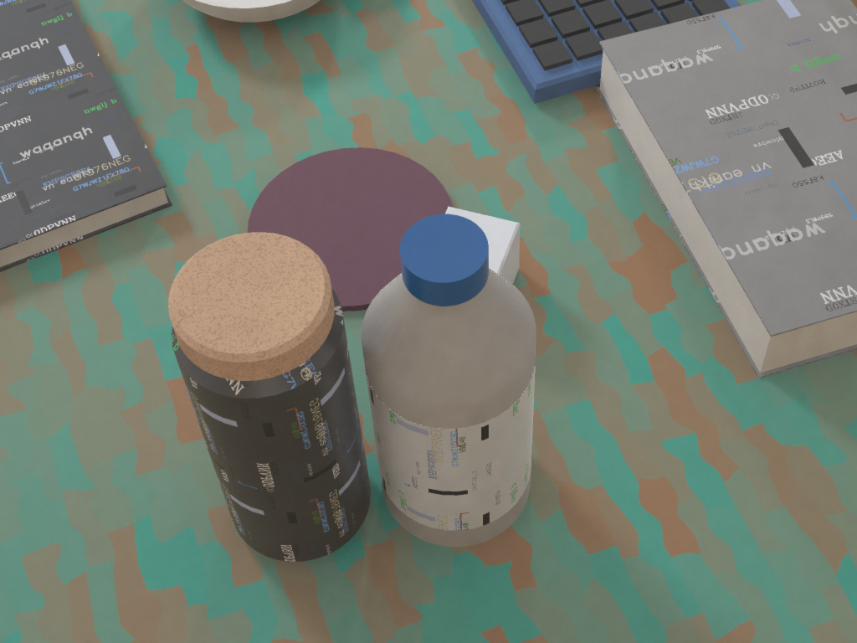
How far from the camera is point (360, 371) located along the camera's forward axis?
609 mm

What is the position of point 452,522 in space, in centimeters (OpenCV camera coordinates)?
(1.0, 8.1, 53.6)

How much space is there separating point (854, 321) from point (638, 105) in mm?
153

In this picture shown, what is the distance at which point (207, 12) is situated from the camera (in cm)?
73.1

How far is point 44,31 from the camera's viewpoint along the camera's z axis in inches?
28.91

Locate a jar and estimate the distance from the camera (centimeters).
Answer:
[273, 392], 44.7 centimeters

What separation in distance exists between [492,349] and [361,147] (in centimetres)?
25.3

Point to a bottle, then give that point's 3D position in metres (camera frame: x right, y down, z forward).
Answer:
[451,387], at (0.008, 0.023, 0.463)

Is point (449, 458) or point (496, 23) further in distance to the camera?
point (496, 23)

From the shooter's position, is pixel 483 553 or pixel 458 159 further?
pixel 458 159

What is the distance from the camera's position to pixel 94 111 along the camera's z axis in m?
0.695

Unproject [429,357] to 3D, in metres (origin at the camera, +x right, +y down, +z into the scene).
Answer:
(0.000, 0.013, 0.459)

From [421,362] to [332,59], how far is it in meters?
0.320

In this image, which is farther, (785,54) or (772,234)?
(785,54)

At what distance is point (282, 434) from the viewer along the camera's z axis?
1.532 feet

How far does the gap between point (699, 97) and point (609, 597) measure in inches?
10.26

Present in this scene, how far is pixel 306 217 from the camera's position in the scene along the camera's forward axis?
0.660m

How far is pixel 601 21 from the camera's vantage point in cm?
71.7

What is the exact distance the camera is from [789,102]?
0.652 metres
